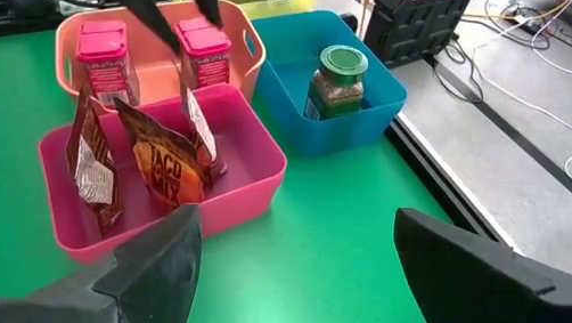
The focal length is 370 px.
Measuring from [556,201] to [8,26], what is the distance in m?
1.85

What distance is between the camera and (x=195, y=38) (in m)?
0.39

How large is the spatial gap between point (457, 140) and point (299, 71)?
1.41 m

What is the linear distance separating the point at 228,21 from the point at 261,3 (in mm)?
62

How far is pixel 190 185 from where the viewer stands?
0.984 ft

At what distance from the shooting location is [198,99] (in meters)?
0.37

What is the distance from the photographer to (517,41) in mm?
2317

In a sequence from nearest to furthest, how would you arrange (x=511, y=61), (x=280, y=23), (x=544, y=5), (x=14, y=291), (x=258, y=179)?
(x=14, y=291) → (x=258, y=179) → (x=280, y=23) → (x=511, y=61) → (x=544, y=5)

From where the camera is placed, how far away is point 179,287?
88mm

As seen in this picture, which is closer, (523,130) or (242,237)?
(242,237)

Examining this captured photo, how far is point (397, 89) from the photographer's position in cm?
41.0

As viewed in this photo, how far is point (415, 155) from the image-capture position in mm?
414

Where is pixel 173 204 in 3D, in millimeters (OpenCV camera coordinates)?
(-102, 39, 330)

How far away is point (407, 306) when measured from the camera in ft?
1.05

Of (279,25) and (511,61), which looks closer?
(279,25)

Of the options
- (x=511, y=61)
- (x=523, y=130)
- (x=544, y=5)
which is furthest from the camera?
(x=544, y=5)

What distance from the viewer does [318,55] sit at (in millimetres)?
532

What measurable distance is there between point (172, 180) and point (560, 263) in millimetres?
1544

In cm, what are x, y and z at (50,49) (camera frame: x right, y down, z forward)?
(-32.1, -15.2, 48.2)

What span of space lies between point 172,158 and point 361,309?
0.20 m

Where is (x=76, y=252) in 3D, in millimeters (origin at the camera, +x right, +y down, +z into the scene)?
(-144, 63, 247)

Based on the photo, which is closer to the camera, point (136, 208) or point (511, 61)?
point (136, 208)

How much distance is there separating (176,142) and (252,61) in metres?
0.19
